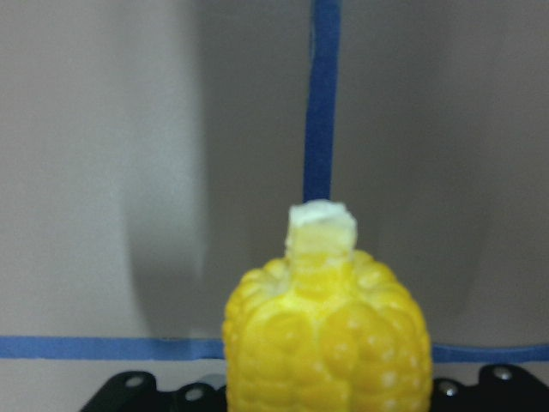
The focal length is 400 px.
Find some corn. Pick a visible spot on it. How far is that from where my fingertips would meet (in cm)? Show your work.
Where the fingertips would meet: at (307, 350), depth ≈ 16.0 cm
Corn: at (324, 332), depth ≈ 10.0 cm
Forward = object depth - fingertip depth = 10.0 - 16.0 = -6.0 cm
Right of the fingertips ≈ 0.0 cm
Down from the fingertips ≈ -2.6 cm
Straight-line distance = √(forward² + right² + down²) = √((-6.0)² + 0.0² + (-2.6)²) = 6.5 cm
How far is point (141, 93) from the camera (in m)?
0.137
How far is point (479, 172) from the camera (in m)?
0.147
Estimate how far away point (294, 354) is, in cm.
9.9
